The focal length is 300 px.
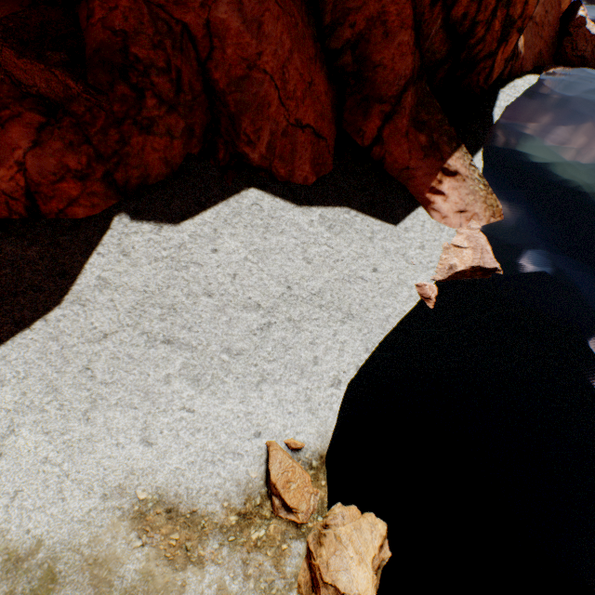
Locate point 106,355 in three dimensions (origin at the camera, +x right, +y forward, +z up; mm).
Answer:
(-4377, 6816, -1331)

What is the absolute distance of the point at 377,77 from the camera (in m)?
10.8

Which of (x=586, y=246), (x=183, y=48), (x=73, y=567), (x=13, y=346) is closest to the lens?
(x=73, y=567)

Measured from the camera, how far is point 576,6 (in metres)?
21.3

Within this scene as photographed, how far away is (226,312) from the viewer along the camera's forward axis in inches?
303

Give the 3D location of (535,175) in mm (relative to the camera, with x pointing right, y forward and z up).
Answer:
(11241, 14078, 5785)

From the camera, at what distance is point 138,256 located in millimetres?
7648

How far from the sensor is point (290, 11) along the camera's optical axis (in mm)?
9375

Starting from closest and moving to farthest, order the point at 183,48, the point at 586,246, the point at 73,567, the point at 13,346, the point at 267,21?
the point at 73,567 → the point at 13,346 → the point at 183,48 → the point at 267,21 → the point at 586,246

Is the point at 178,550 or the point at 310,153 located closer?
the point at 178,550

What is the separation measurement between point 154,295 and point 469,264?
32.7 ft

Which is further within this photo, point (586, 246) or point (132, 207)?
point (586, 246)

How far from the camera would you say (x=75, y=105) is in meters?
7.11

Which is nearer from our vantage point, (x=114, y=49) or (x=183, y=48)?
(x=114, y=49)

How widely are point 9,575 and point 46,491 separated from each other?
1.17 m

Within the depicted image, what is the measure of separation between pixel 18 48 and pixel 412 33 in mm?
11755

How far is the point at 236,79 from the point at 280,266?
5527 millimetres

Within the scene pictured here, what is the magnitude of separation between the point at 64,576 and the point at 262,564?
11.0 feet

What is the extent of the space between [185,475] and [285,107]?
33.6 feet

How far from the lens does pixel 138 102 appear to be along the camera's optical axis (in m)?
7.42

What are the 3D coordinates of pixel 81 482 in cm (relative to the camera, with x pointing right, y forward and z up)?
(-413, 568, -354)

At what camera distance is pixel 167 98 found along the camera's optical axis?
786cm

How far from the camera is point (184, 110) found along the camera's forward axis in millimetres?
8391
